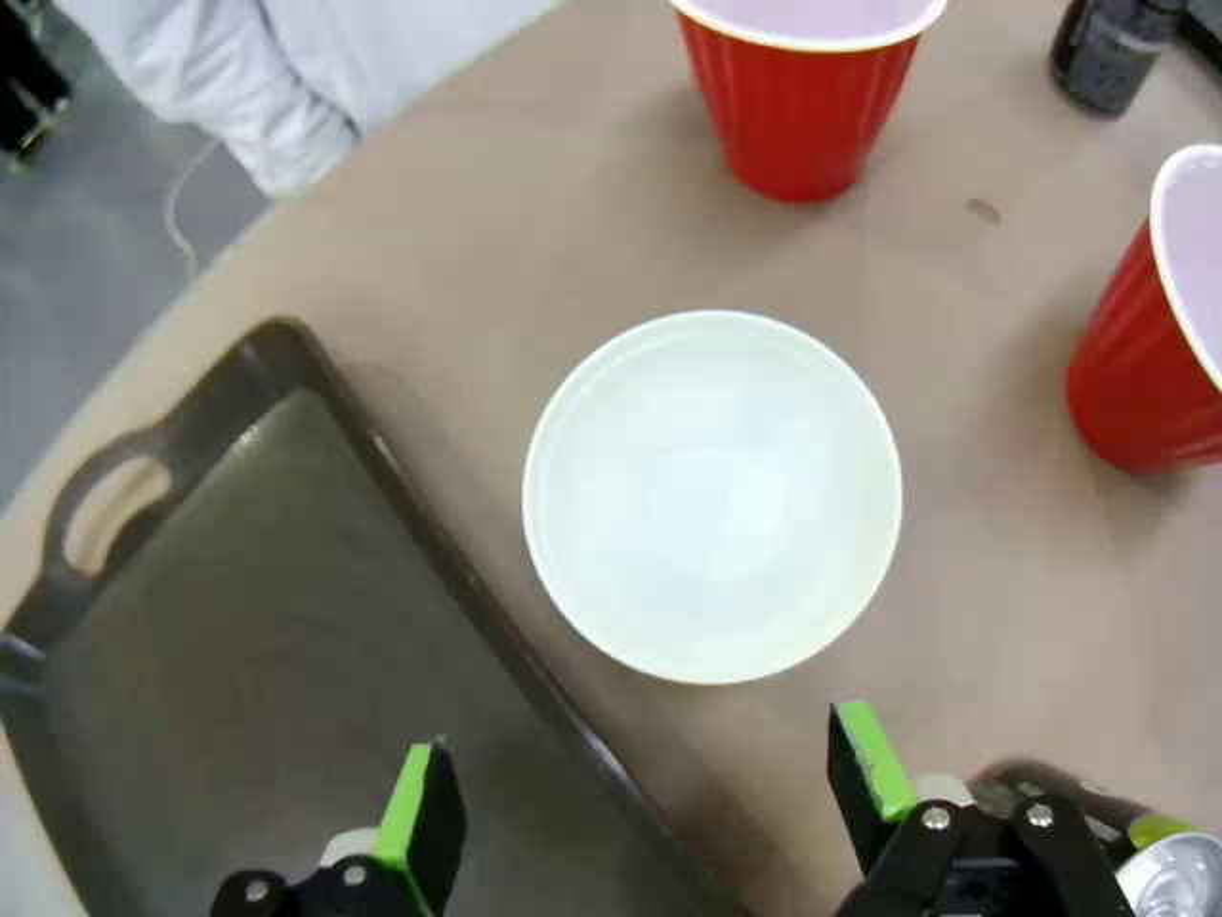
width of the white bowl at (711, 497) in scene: 0.11m
